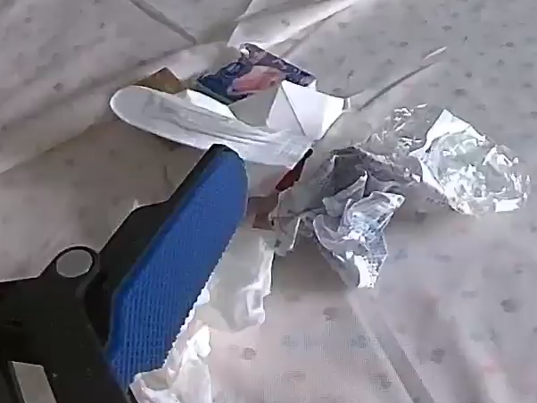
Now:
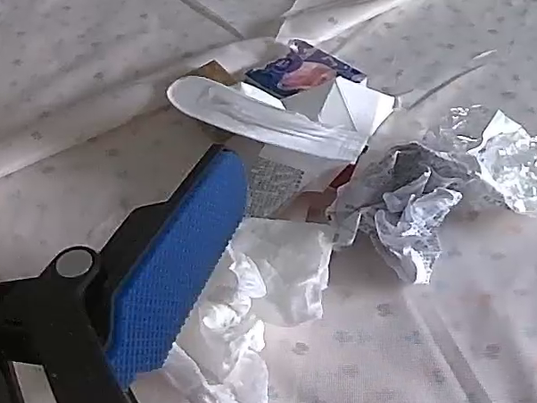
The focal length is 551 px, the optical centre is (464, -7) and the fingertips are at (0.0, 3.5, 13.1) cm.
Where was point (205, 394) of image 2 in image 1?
[146, 399]
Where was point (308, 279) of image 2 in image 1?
[249, 285]
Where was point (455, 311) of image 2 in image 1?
[400, 314]
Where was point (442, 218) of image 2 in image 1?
[387, 221]
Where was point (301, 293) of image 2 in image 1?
[243, 299]
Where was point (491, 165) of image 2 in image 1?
[435, 167]
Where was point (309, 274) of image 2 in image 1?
[250, 280]
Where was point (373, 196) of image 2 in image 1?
[313, 200]
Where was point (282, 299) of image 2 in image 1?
[225, 305]
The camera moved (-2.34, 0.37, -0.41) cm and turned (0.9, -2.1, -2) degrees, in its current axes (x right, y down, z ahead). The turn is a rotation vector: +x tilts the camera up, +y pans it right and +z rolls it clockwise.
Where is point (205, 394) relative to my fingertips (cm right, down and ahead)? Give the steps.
Same point in image 1: (146, 399)
Lens distortion: too large to triangulate
Depth: about 15.8 cm
Right of the camera: about -10.4 cm
Down from the camera: about 16.0 cm
From the fingertips = (right, down, depth) - fingertips = (-10.4, 16.0, 15.8) - (0.0, 3.5, 13.1) = (-10.4, 12.5, 2.7) cm
If I closed now, would that point be between the fingertips? no
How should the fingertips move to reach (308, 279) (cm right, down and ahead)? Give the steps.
Same point in image 1: (249, 285)
Lens distortion: too large to triangulate
Depth: about 21.2 cm
Right of the camera: about -6.9 cm
Down from the camera: about 12.6 cm
From the fingertips = (right, down, depth) - fingertips = (-6.9, 12.6, 21.2) - (0.0, 3.5, 13.1) = (-6.9, 9.1, 8.1) cm
If I closed now, would that point be between the fingertips? no
